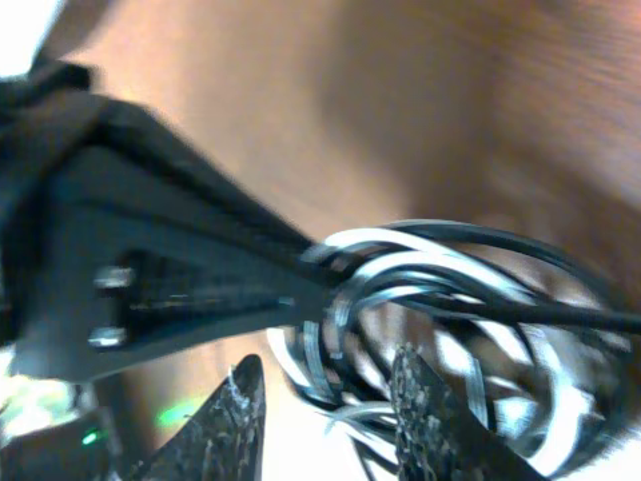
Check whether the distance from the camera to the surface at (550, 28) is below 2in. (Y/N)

N

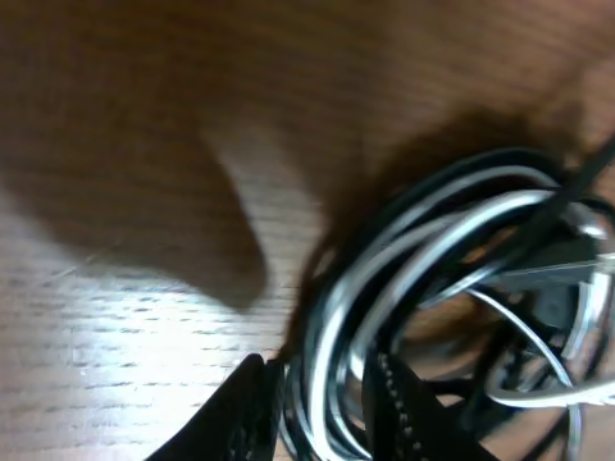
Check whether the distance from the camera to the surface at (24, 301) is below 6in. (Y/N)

Y

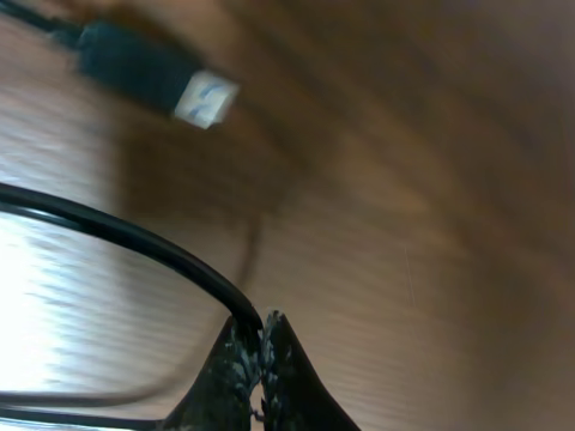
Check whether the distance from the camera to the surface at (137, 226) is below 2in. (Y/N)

N

